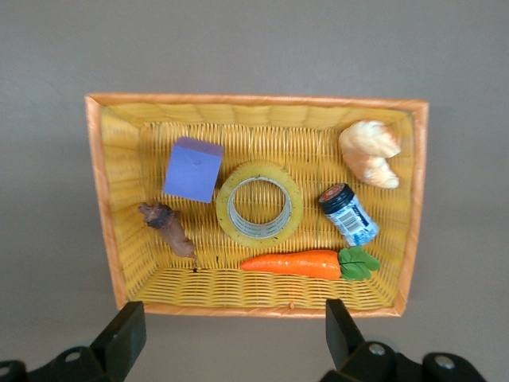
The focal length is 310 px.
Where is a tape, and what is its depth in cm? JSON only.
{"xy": [253, 235], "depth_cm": 41.0}
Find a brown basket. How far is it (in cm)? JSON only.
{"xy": [290, 131], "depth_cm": 41.1}
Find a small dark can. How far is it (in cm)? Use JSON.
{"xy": [339, 203], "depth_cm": 39.2}
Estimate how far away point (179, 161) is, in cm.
36.5
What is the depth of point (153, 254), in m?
0.452
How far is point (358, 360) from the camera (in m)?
0.099
